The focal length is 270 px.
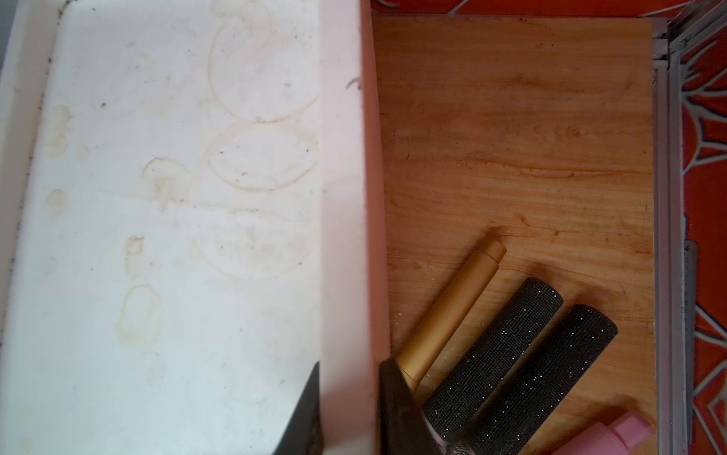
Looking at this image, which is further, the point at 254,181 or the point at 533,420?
the point at 533,420

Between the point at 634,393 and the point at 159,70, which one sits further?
the point at 634,393

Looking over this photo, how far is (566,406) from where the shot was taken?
30.8cm

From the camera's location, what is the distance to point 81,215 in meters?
0.121

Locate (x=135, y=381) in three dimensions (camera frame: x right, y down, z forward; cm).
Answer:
(-9.2, 5.8, 10.6)

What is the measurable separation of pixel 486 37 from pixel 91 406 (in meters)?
0.498

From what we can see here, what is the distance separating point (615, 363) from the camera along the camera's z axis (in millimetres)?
307

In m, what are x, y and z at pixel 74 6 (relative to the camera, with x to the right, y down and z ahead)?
(-0.161, -0.115, 0.143)

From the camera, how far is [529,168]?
343mm

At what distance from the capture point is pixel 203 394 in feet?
0.338

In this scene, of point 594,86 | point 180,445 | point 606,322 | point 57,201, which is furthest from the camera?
point 594,86

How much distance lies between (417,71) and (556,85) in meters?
0.179

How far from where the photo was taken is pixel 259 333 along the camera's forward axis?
4.12 inches

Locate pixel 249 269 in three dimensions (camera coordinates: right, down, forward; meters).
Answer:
(-0.046, 0.016, 0.108)

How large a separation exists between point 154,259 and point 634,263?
45.0cm

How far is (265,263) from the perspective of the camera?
10.8cm

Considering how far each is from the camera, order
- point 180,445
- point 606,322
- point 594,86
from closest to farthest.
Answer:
point 180,445 → point 606,322 → point 594,86

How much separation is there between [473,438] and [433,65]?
431 millimetres

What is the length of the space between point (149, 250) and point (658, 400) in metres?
0.486

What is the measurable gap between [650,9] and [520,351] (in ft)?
1.454

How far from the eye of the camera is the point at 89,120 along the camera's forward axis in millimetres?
129

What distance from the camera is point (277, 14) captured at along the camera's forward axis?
12.4 centimetres
